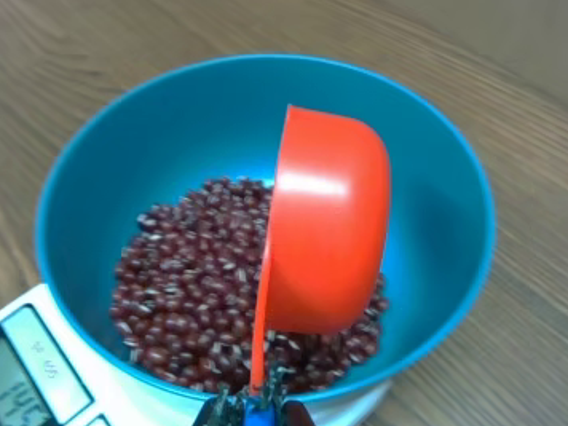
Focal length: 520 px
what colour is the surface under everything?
brown, with a wood grain

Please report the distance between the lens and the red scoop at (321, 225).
136 millimeters

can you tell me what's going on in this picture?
a red scoop is being held over a blue bowl of small dark red beans, which sits on a white scale on a wooden surface.

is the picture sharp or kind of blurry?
a bit soft and blurry

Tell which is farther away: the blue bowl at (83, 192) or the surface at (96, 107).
the surface at (96, 107)

